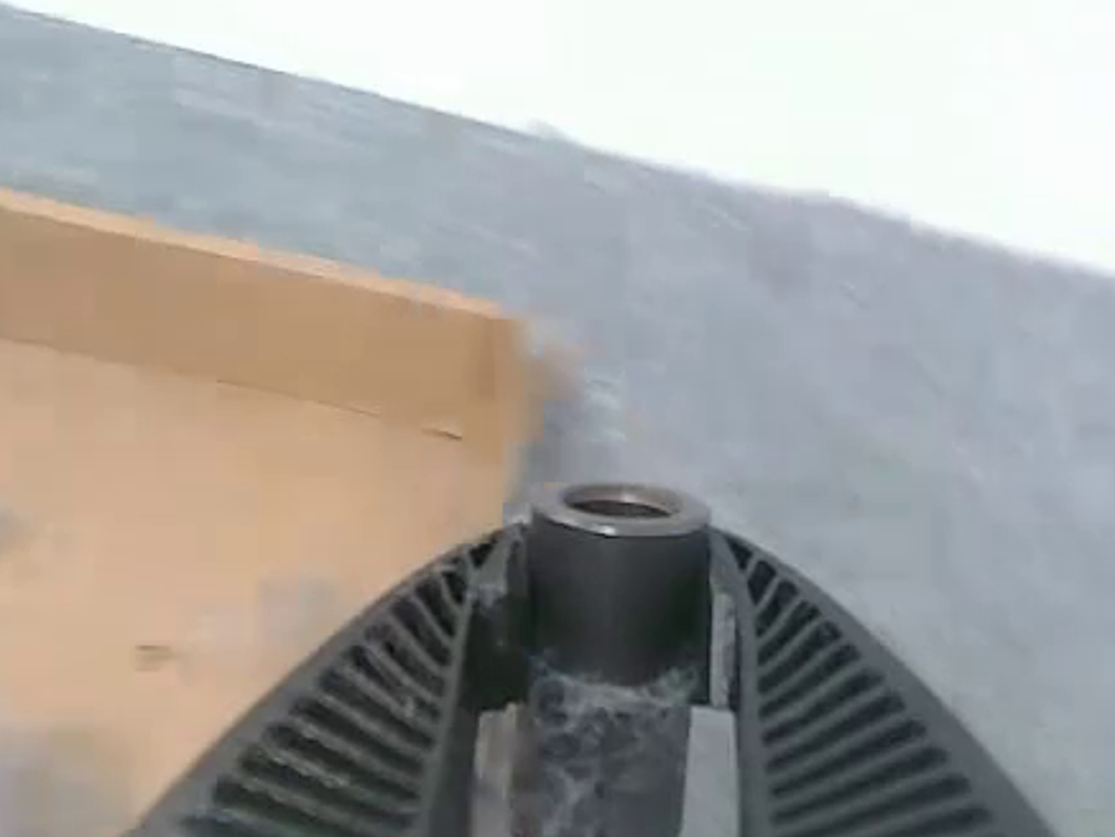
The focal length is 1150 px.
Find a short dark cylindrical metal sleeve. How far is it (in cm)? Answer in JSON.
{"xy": [618, 555], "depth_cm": 11.0}
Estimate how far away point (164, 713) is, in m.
0.220
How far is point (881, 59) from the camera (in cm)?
39.8
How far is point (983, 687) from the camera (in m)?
0.278
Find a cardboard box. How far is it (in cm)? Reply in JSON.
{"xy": [146, 452], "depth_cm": 26.5}
